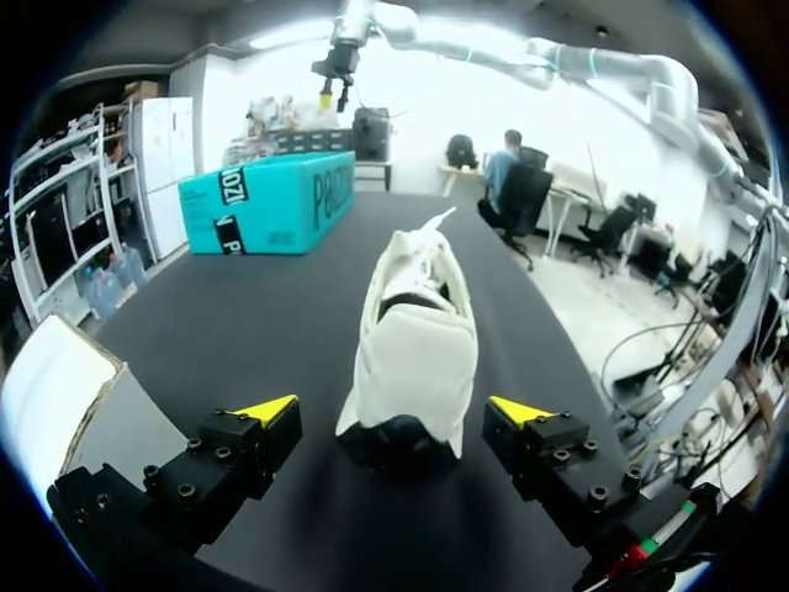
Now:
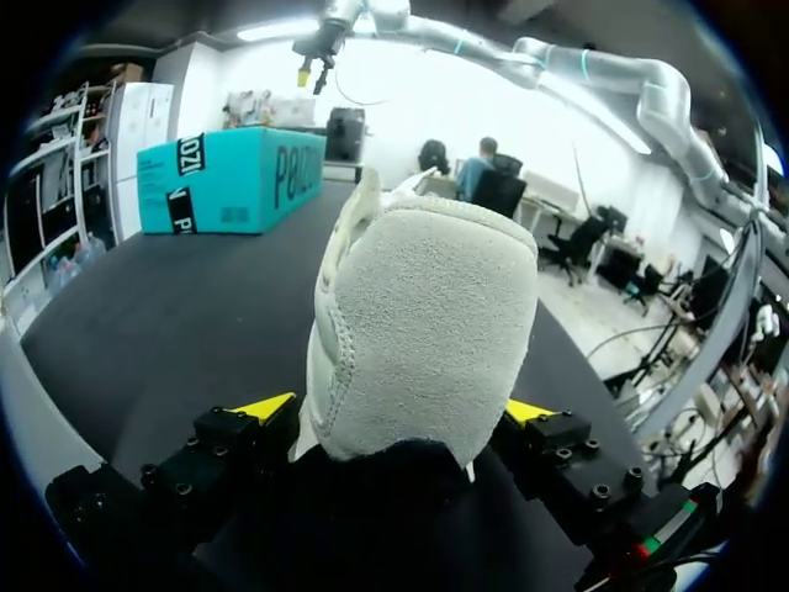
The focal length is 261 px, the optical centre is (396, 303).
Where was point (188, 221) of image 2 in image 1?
[236, 244]
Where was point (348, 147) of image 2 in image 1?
[375, 145]
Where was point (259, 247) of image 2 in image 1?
[306, 267]
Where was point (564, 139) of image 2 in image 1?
[587, 128]
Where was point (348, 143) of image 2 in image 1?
[374, 142]
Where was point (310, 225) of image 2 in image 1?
[347, 241]
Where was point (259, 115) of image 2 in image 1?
[283, 120]
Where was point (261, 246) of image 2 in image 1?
[307, 265]
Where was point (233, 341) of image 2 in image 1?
[297, 351]
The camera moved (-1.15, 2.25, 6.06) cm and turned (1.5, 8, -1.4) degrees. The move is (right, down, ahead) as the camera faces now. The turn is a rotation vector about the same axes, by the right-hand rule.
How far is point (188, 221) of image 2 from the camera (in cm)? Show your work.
Match in image 1: (236, 244)
Lens distortion: too large to triangulate
Depth ≈ 29.9 cm
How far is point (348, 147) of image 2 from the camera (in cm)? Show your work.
Match in image 1: (375, 145)
Lens distortion: too large to triangulate
Depth ≈ 229.1 cm
